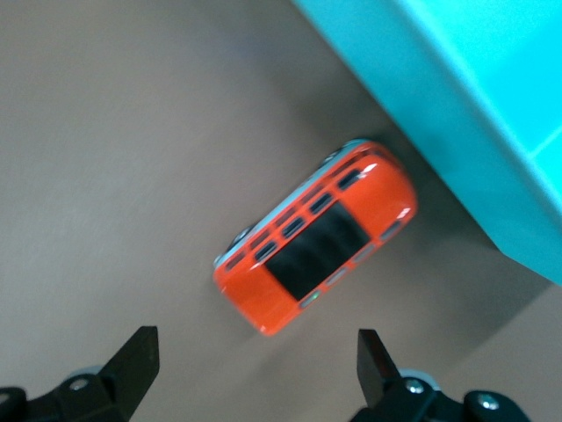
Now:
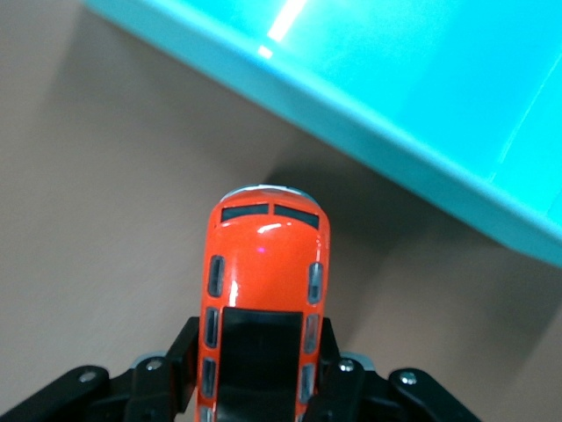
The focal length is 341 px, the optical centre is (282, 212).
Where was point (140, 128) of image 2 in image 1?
[225, 31]
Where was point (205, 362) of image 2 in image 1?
moved
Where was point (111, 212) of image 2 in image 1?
[171, 101]
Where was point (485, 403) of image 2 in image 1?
[431, 370]
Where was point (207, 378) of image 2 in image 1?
moved
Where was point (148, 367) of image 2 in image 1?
on the gripper
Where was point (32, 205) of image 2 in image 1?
[97, 68]
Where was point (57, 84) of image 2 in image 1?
out of view
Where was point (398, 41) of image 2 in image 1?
[480, 38]
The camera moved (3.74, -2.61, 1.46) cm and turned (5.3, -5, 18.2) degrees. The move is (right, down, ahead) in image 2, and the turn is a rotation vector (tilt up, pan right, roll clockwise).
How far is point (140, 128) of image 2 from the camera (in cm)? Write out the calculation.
In image 1: (225, 31)
Lens distortion: small
Corrected for the turn = (225, 31) rotated by (-5.3, 5, -18.2) degrees = (211, 92)
Shift in x = 211 - 140 = 71 px
Pixels from centre = 211 - 282 = -71 px
Depth = (focal length × move right - pixels from centre × move ahead) / shift = (341 × 3.74 - (-71) × 1.46) / 71 = (1275.34 - (-103.66)) / 71 = 1379 / 71 = 19.4 cm
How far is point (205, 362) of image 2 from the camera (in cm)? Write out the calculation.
In image 1: it moved, so can't triangulate
Depth by eye ≈ 11.9 cm
